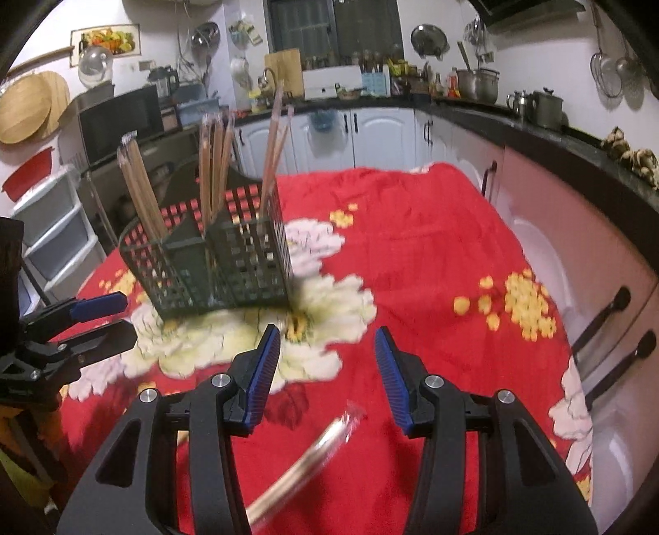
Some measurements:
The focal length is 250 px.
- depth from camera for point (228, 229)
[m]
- Estimated at 0.20 m.
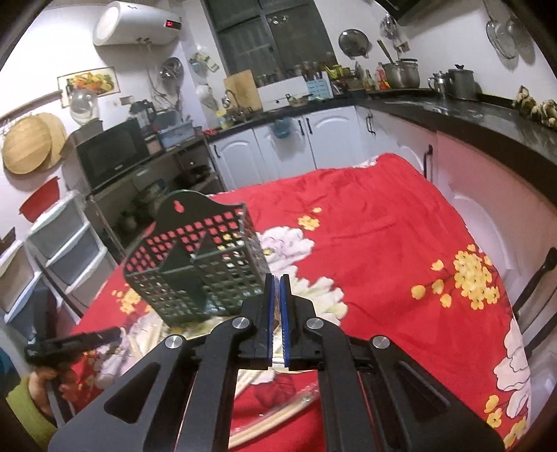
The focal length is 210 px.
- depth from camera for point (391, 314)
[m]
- Estimated at 0.19 m.
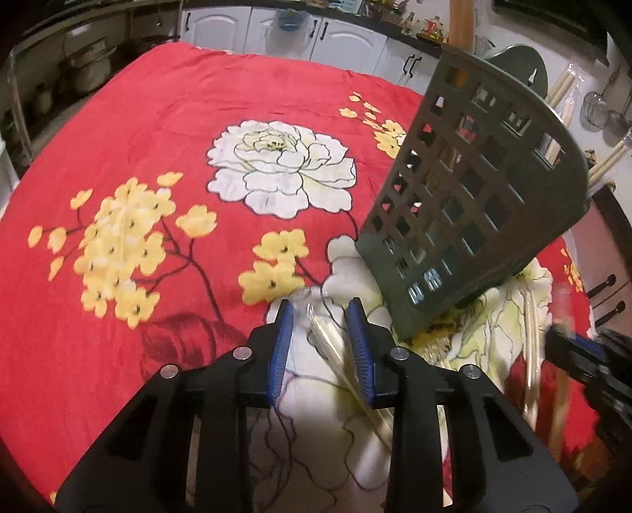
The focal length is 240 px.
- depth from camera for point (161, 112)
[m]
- Estimated at 0.17 m.
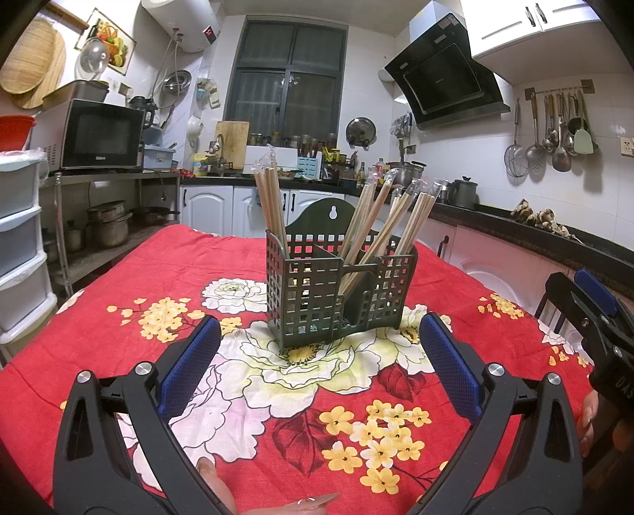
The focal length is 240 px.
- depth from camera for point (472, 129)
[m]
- Estimated at 1.11 m.
